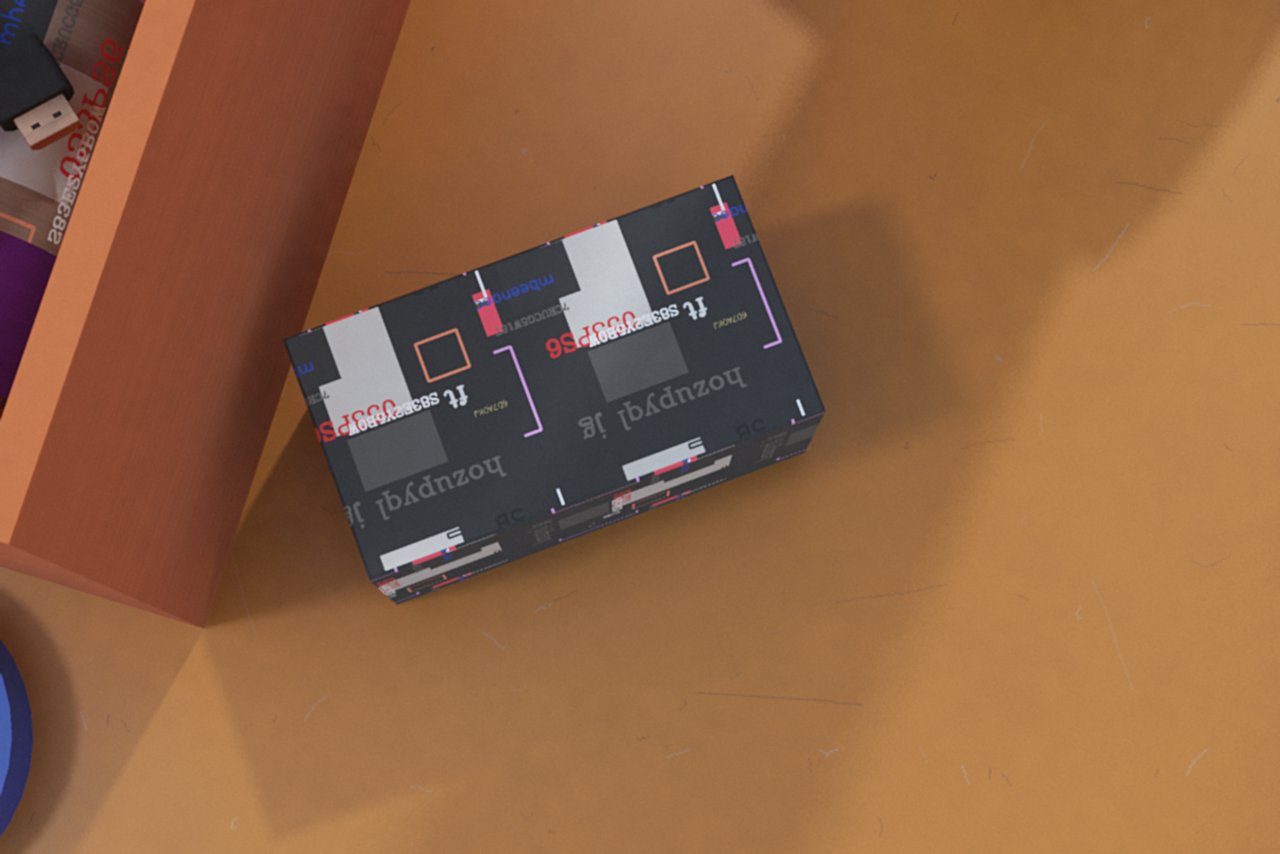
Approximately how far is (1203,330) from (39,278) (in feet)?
1.051

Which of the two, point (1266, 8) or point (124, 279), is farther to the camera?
point (1266, 8)

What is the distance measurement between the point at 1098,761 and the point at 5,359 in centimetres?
31.3

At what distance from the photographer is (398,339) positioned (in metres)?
0.623

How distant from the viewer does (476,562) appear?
0.660 meters

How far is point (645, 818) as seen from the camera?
68.0 cm

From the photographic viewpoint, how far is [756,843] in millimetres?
679

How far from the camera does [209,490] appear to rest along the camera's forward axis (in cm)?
63.9

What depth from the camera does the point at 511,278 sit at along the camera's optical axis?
0.626m

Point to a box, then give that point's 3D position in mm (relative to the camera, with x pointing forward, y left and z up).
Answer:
(557, 391), at (622, 21, 9)

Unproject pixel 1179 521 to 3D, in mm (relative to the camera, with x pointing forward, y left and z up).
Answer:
(693, -150, -26)

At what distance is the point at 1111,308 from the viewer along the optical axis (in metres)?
0.702

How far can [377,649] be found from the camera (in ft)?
2.252

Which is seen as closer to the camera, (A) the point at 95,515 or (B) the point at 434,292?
(A) the point at 95,515

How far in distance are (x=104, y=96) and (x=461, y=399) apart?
134 mm

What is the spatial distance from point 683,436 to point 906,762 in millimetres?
126

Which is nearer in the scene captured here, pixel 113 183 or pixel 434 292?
pixel 113 183

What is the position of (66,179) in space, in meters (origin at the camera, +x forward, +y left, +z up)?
(0.657, 0.151, 0.065)
